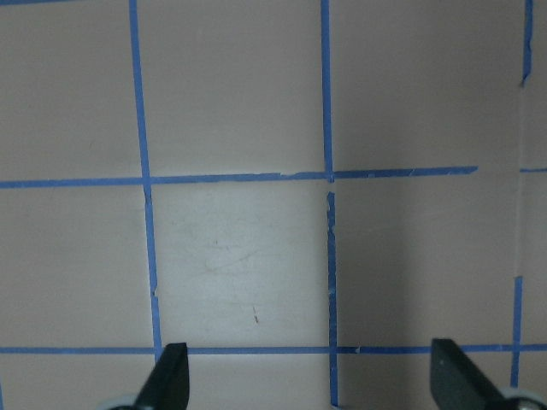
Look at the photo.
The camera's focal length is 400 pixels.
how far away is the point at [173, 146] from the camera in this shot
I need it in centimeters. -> Estimated at 51.4 centimeters.
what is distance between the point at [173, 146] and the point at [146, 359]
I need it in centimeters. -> Roughly 29.7 centimeters.
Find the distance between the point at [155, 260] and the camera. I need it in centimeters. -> It's about 53.4 centimeters away.
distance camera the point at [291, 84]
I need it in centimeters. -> Roughly 49.7 centimeters.
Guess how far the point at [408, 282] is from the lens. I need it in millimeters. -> Estimated at 520 millimeters.
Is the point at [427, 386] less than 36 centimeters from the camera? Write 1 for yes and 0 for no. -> 0
